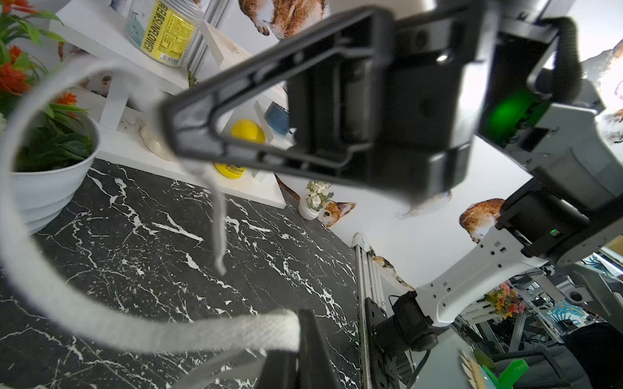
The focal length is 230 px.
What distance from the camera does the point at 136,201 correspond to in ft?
1.151

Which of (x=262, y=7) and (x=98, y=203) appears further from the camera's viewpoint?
(x=262, y=7)

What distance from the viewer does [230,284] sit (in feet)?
1.221

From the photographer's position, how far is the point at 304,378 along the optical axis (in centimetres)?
6.3

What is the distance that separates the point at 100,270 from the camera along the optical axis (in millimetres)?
263

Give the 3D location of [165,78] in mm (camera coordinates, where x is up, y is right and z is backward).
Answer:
(157, -211, -320)

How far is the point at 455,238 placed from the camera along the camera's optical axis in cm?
76.7

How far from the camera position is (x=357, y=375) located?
0.435m

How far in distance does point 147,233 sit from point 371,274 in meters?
0.615

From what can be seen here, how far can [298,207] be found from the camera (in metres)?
0.696

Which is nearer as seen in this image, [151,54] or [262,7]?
[151,54]

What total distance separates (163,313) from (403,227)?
68.8cm

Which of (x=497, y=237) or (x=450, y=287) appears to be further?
(x=450, y=287)

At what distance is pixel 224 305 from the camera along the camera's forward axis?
13.44 inches

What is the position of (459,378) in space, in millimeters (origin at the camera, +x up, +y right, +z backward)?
(-486, 414, -689)

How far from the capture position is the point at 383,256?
827 mm

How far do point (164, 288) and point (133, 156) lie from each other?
22.6 cm

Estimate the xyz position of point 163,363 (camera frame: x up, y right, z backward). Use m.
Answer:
(-0.175, -0.164, -0.251)

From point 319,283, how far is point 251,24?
0.643m

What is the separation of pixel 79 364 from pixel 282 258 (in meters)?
0.328

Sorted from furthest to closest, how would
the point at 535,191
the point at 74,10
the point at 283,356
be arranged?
the point at 535,191
the point at 74,10
the point at 283,356

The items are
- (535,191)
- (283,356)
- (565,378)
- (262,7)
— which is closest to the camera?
(283,356)

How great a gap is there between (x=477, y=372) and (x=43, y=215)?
3.594 feet
